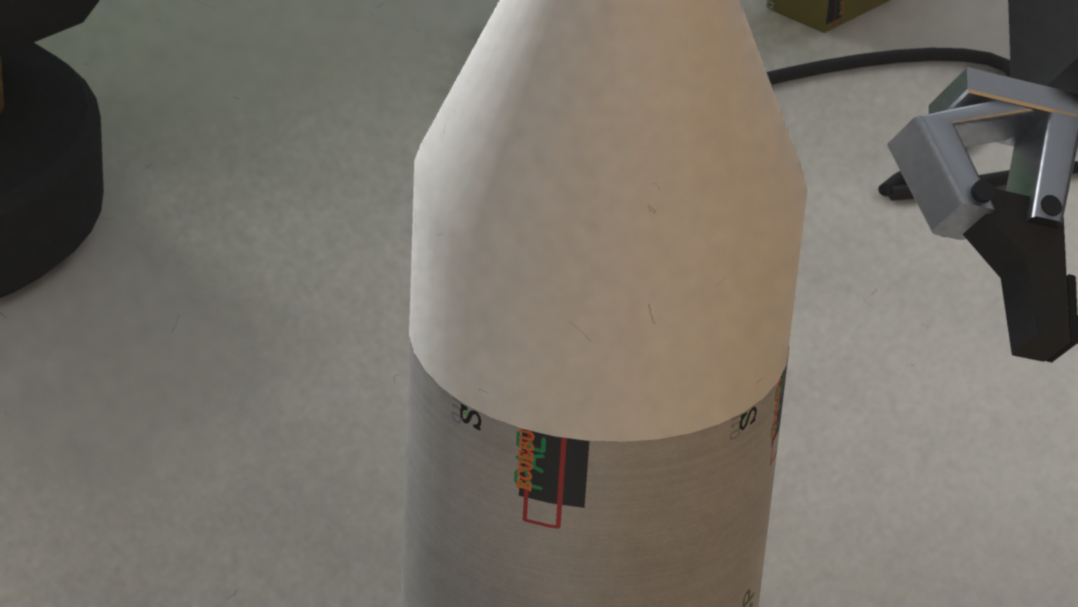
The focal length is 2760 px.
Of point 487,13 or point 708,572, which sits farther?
point 487,13

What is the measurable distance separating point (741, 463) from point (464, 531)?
0.183ft

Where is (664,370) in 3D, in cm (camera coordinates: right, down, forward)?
(2.3, 1.3, 51.2)

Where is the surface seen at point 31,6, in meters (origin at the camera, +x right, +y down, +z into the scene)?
(-0.150, -0.088, 0.814)

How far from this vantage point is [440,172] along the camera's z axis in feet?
1.695

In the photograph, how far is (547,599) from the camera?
1.773 ft

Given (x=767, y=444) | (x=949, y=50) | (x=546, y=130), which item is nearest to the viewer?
(x=546, y=130)

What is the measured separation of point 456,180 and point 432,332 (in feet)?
0.110

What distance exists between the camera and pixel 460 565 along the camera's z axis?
21.55 inches

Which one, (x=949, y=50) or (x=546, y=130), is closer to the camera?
(x=546, y=130)

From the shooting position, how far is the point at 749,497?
1.790 ft

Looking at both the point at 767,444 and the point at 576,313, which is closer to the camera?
the point at 576,313

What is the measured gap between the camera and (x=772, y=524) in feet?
2.462

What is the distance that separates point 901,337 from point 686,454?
320 millimetres

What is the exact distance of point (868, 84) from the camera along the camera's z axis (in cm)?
97.2

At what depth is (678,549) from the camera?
537 millimetres

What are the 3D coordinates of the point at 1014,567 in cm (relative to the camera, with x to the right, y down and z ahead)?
(12.8, 7.1, 74.0)

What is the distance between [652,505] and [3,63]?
416 mm

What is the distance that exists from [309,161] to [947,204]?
0.394 metres

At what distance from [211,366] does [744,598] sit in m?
0.279

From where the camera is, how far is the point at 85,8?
84.2 cm

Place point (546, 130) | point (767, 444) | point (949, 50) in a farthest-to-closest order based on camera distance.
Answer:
point (949, 50) > point (767, 444) > point (546, 130)

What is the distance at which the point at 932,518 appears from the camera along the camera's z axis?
75.7 cm
